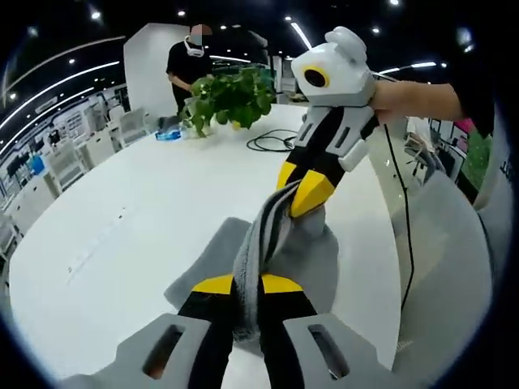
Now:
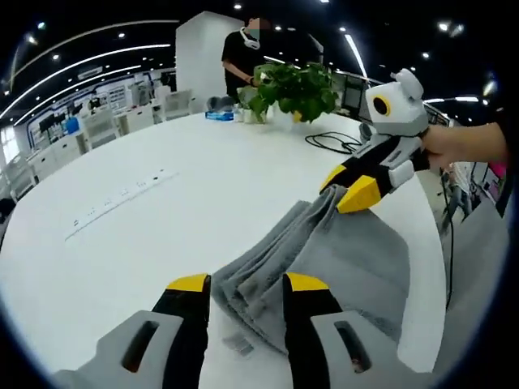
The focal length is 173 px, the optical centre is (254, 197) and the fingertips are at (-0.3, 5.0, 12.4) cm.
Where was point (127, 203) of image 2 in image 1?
[107, 241]
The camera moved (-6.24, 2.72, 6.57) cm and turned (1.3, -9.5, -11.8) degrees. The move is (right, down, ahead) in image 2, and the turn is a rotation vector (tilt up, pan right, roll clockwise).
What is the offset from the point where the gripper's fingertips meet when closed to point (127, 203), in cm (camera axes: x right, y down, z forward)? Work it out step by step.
In image 1: (107, 241)
Lens distortion: too large to triangulate
Depth ≈ 25.1 cm
Right of the camera ≈ -23.1 cm
Down from the camera ≈ 1.1 cm
Offset = (right, down, depth) - fingertips = (-23.1, 1.1, 25.1) - (-0.3, 5.0, 12.4) = (-22.8, -3.9, 12.7) cm
Would the fingertips close on that exact spot? no
